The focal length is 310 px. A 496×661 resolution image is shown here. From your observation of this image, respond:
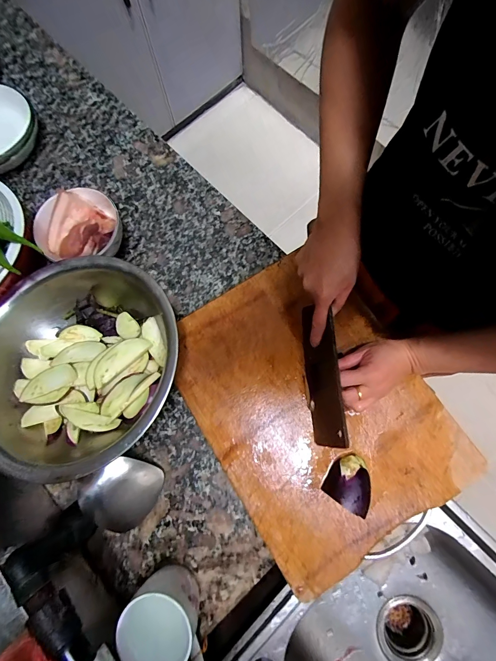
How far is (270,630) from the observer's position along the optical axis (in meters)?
0.398

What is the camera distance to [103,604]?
0.368 metres

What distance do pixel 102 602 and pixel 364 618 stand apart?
1.441 feet

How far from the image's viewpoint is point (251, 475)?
1.361 feet

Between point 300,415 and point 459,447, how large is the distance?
20.9cm

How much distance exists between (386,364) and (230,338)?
8.30 inches

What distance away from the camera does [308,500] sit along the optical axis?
0.402m

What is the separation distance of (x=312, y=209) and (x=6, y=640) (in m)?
1.358

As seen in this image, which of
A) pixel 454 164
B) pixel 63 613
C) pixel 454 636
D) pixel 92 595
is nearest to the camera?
pixel 454 164

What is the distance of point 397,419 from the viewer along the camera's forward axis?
1.393 feet

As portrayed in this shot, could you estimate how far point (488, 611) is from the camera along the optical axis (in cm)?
53.5

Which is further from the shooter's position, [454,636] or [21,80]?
[21,80]

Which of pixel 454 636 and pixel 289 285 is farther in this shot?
pixel 454 636

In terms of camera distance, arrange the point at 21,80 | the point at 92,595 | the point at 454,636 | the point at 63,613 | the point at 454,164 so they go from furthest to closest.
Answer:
the point at 21,80 > the point at 454,636 > the point at 92,595 > the point at 63,613 > the point at 454,164

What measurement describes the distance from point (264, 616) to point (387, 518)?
0.668ft

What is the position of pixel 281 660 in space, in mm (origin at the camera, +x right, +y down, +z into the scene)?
(42, 416, 397)

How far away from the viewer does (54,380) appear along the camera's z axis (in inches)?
16.75

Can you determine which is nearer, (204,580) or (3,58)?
(204,580)

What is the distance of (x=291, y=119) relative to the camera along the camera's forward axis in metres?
1.452

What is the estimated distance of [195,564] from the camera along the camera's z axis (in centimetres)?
41.0

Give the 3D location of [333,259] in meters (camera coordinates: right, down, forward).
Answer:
(0.094, -0.078, 0.345)

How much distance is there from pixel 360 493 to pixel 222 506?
0.592 feet

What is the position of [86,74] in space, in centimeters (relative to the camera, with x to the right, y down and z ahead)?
(-31.0, -49.3, 60.5)
